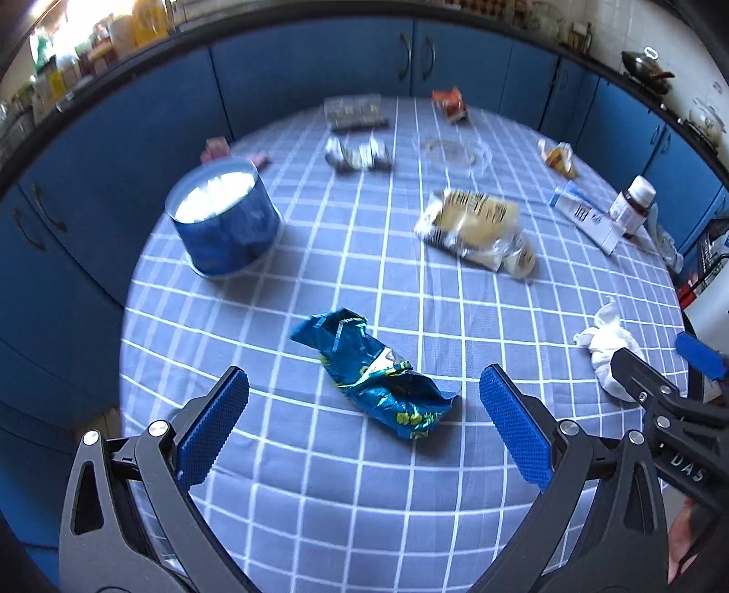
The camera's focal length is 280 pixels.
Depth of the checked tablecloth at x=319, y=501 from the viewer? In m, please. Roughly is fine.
0.11 meters.
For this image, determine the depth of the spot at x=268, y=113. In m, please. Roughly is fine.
Around 0.37 meters.
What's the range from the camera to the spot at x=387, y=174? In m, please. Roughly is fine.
The spot at x=387, y=174 sits about 0.24 meters away.
